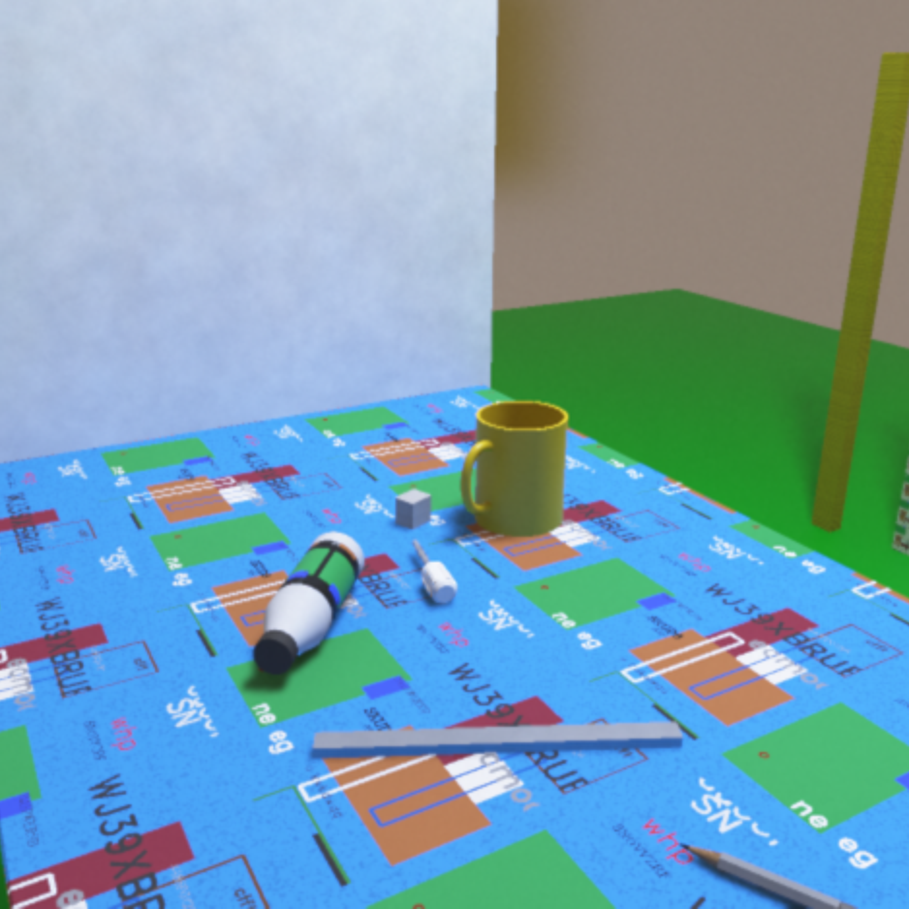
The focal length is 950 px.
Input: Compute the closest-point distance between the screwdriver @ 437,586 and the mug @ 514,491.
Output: 0.058 m.
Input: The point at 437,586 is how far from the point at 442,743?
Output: 0.190 m.
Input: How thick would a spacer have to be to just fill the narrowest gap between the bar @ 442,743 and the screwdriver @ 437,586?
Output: 0.172 m.
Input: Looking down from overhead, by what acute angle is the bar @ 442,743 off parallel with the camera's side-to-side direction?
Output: 3 deg.
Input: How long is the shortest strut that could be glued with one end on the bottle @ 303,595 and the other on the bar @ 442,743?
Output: 0.067 m.
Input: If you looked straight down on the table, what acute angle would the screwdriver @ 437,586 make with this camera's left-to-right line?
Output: 73 deg.
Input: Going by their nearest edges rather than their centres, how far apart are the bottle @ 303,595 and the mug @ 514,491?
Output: 0.124 m.
